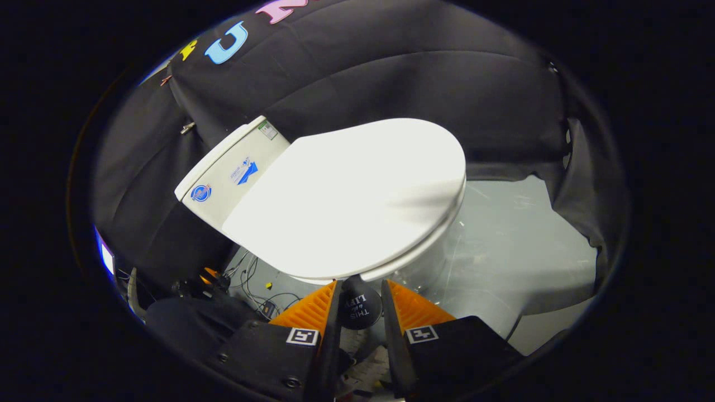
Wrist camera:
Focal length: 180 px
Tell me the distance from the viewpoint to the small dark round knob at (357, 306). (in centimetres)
Approximately 12.5 centimetres.

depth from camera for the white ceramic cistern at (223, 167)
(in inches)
The depth is 13.7 inches.

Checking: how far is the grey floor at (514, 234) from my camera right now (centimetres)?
I'd say 35.0 centimetres.

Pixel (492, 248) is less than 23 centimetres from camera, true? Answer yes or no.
no

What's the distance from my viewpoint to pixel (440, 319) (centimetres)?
Its depth is about 7.5 centimetres.

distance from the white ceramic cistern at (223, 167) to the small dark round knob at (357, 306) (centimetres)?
Best guess: 45.4 centimetres.

